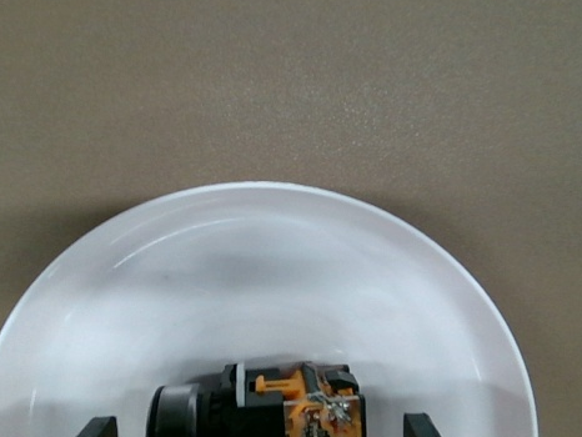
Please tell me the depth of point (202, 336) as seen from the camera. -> 16.6 cm
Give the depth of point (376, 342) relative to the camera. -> 16.7 cm
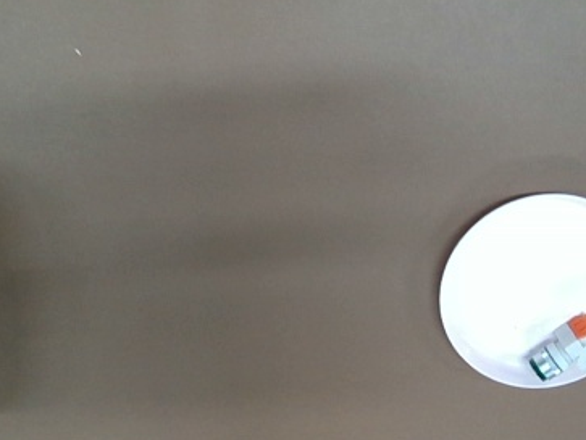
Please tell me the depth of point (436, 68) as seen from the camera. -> 51.2 cm
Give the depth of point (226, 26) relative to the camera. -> 52.6 cm
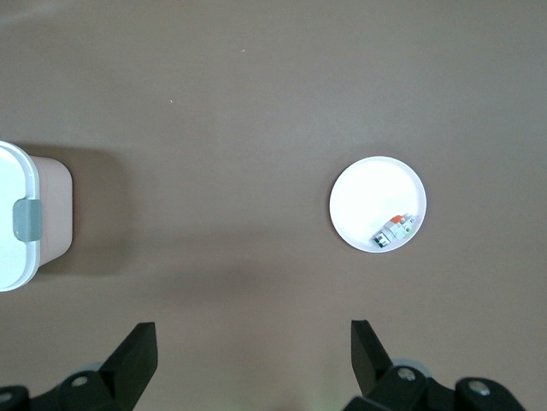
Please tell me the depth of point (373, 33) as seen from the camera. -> 61.8 cm
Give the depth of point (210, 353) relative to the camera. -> 68.8 cm
